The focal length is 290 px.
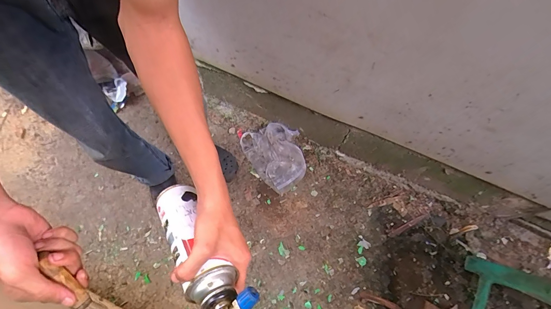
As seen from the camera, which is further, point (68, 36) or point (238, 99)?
point (238, 99)

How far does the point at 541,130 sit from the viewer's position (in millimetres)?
596

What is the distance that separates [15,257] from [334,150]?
0.930 m

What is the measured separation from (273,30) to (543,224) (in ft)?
3.273

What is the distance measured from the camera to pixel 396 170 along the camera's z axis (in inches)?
40.76

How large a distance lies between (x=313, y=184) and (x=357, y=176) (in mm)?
165

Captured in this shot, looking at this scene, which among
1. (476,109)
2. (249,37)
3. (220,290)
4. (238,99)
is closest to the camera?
(220,290)

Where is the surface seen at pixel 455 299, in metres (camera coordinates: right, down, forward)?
(0.584, 0.471, 0.956)

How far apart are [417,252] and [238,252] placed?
861 mm

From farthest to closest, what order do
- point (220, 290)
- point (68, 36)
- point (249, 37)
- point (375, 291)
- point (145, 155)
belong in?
1. point (375, 291)
2. point (145, 155)
3. point (249, 37)
4. point (68, 36)
5. point (220, 290)

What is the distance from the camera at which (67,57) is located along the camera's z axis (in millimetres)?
541

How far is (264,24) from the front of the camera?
0.674m

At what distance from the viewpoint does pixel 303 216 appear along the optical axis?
3.437 feet

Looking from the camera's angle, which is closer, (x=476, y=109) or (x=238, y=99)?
(x=476, y=109)

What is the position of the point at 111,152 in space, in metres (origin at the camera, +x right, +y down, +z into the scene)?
(-0.378, -0.005, 0.679)

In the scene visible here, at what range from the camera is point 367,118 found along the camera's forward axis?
82.1 cm

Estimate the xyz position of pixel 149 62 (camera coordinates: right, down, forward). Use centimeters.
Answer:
(-15.7, -11.5, 36.7)

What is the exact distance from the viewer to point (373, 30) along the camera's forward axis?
21.83 inches

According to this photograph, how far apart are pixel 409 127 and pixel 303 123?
37.1 cm

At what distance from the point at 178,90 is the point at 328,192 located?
79.7cm

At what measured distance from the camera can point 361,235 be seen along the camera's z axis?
1.016 m

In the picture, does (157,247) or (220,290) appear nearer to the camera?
(220,290)

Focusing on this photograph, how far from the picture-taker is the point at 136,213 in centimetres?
105.2
